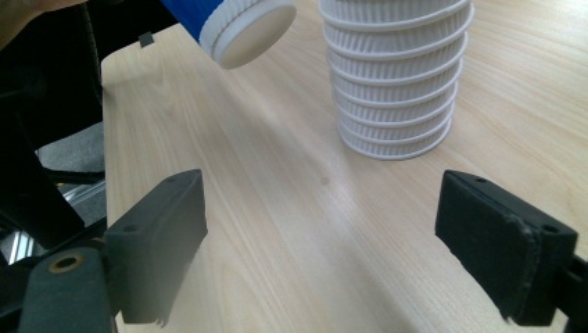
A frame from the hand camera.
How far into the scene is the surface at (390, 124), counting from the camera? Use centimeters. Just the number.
17.5
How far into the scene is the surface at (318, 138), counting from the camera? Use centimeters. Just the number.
22.9
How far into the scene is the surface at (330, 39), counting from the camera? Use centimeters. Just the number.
16.2
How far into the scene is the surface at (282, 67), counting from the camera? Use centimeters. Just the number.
30.9
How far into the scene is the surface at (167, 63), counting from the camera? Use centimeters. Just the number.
38.2
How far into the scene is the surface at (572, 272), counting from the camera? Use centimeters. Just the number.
6.3
